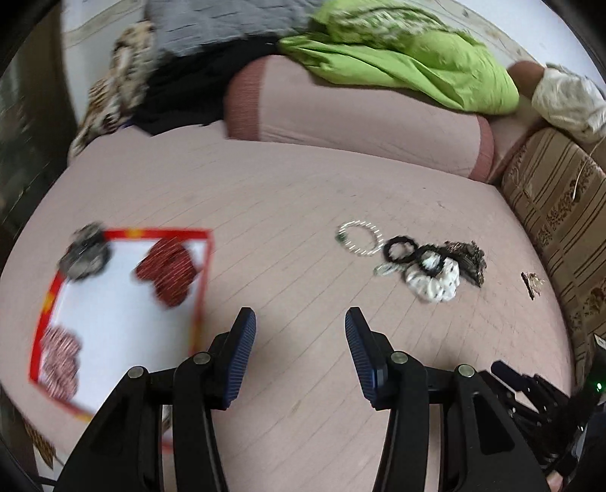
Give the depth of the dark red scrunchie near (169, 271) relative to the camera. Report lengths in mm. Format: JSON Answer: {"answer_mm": 235}
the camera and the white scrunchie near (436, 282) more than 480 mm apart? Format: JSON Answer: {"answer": false}
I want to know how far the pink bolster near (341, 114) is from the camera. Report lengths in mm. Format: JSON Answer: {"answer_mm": 476}
